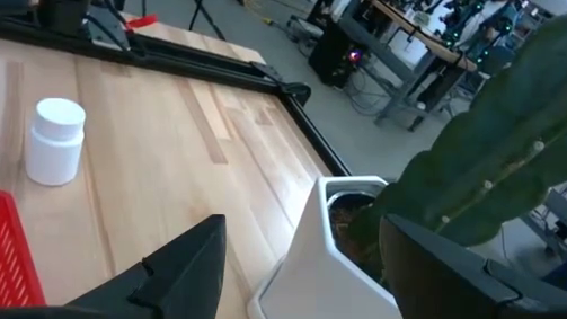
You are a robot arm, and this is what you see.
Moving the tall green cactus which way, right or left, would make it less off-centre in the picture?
Left.

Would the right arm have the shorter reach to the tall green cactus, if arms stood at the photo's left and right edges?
Yes.

